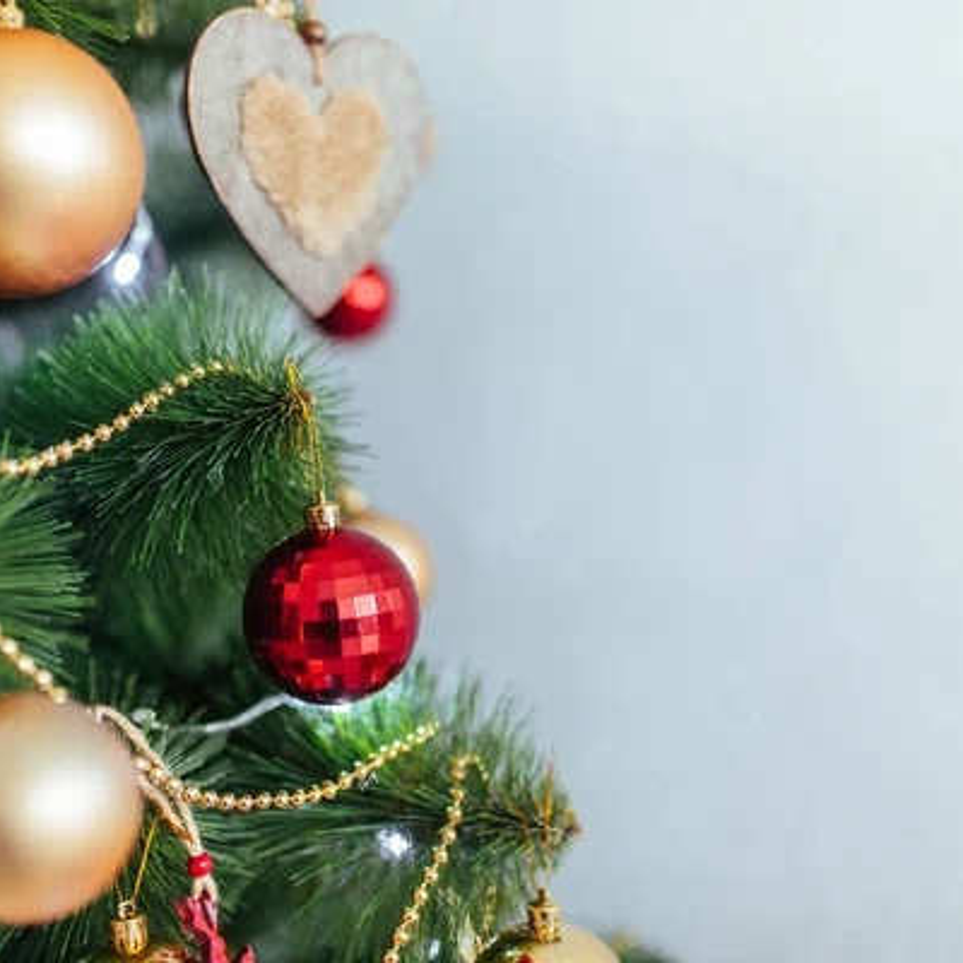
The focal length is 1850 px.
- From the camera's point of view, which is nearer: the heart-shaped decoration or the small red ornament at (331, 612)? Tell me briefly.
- Closer: the small red ornament
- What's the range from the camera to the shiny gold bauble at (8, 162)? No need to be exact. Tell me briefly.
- 21 inches.
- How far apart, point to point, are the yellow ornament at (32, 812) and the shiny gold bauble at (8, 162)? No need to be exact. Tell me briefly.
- Around 7 inches.
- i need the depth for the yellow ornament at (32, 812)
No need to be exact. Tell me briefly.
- Looks like 19 inches.
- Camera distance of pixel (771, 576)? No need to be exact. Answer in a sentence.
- It's 37 inches away.
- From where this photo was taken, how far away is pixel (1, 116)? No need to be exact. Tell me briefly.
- Estimated at 21 inches.
